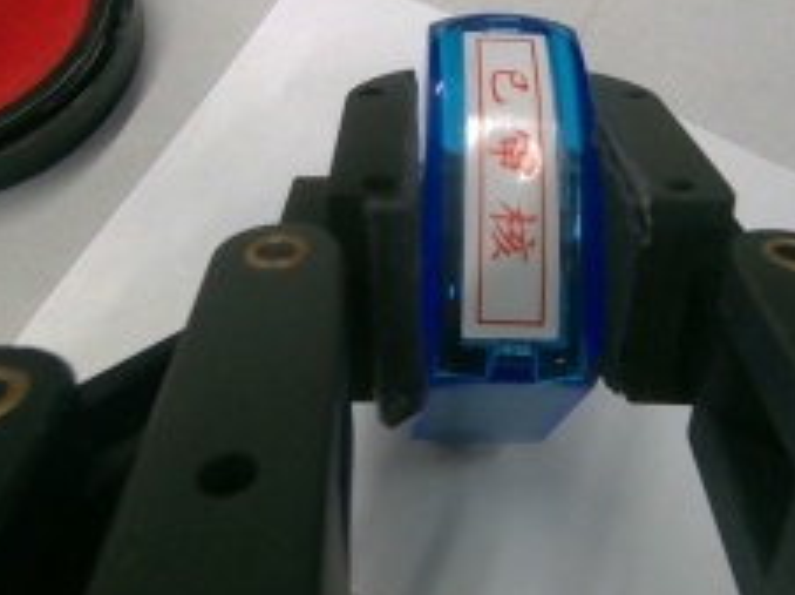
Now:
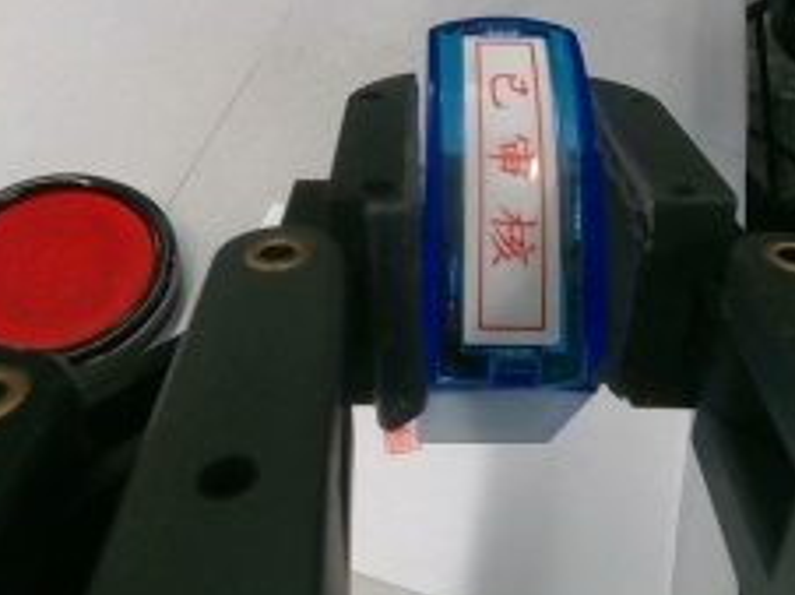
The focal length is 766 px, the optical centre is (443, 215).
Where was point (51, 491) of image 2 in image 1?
on the gripper
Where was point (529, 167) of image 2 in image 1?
moved
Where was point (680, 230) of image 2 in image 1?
on the gripper
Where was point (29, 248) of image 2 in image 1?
out of view
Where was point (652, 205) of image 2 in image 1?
on the gripper
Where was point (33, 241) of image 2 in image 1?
out of view
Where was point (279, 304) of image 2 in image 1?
on the gripper
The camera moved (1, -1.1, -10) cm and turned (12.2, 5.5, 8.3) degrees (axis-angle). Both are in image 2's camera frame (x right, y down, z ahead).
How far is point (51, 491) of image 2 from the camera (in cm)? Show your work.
In image 1: it moves with the camera, so can't triangulate
Depth by eye ≈ 5.7 cm
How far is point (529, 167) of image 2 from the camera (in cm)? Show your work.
In image 1: it moved, so can't triangulate
Depth by eye ≈ 8.3 cm
